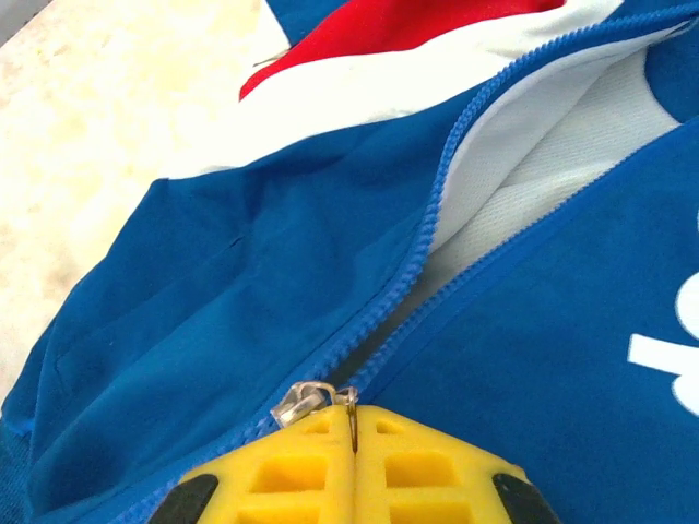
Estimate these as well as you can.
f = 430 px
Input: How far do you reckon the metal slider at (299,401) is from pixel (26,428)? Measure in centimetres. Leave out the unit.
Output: 20.7
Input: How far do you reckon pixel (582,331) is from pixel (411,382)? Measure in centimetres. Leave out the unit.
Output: 6.9
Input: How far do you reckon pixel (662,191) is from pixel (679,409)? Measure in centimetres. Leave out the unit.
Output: 8.7
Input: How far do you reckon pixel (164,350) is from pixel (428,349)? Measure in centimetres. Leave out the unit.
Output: 12.2
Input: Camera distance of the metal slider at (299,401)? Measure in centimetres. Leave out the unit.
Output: 9.5
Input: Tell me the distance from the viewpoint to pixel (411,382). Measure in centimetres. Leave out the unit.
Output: 16.4
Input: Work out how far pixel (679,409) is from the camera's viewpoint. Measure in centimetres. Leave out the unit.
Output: 14.7
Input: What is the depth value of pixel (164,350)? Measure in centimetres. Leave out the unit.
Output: 20.0
